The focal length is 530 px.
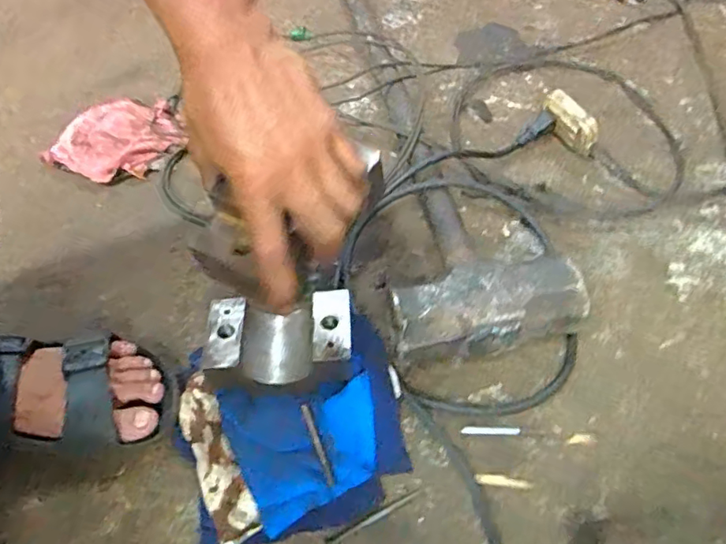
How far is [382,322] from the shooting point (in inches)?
20.77

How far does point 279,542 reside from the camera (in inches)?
16.35

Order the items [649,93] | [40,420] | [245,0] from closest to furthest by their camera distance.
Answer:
[245,0]
[40,420]
[649,93]

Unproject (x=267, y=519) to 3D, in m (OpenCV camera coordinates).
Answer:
(-0.077, 0.200, 0.423)

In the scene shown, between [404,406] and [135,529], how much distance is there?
0.797ft

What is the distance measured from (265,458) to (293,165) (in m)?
0.266

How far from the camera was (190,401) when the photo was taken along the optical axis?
1.566 ft

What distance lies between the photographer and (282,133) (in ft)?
0.968

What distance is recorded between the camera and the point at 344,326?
1.531ft

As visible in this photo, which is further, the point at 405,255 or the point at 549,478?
the point at 405,255

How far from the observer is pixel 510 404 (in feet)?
1.562

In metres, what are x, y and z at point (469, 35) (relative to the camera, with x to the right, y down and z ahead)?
(0.165, -0.366, 0.816)

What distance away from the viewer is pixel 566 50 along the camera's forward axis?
0.792 metres

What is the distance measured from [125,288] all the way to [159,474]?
0.681 feet

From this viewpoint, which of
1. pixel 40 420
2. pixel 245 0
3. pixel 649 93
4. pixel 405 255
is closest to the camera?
pixel 245 0

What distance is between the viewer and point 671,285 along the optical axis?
1.786 ft

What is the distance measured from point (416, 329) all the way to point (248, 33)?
272mm

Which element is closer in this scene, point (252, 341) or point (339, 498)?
point (339, 498)

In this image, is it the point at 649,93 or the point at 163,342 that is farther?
the point at 649,93

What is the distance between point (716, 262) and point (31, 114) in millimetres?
908

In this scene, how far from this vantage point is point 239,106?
11.49 inches

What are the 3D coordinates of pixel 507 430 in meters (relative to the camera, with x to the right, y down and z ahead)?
(0.126, 0.138, 0.459)

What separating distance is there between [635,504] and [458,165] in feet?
1.317
